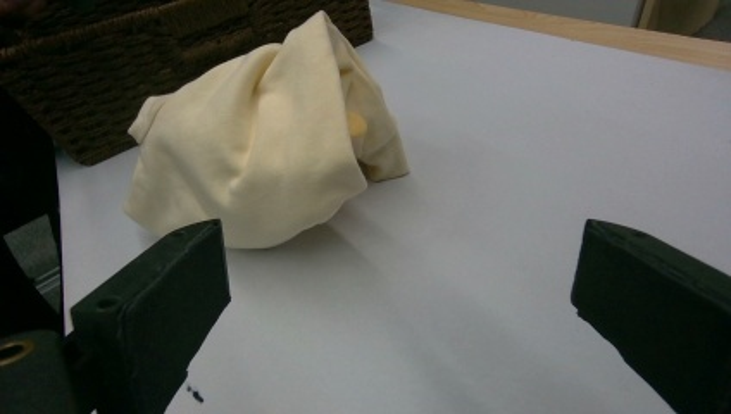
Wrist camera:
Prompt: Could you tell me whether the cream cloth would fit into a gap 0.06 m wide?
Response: no

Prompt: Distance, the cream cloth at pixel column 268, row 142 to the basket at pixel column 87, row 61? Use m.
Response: approx 0.270 m

